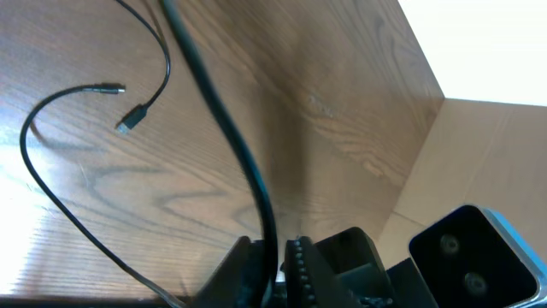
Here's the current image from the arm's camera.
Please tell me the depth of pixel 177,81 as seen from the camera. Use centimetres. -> 37.0 centimetres
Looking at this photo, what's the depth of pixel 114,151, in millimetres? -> 346 millimetres
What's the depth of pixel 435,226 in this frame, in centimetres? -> 12.8 centimetres
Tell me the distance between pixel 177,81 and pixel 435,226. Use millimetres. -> 343 millimetres
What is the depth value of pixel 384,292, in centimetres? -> 13.2 centimetres
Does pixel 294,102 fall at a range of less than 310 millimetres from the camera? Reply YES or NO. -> NO
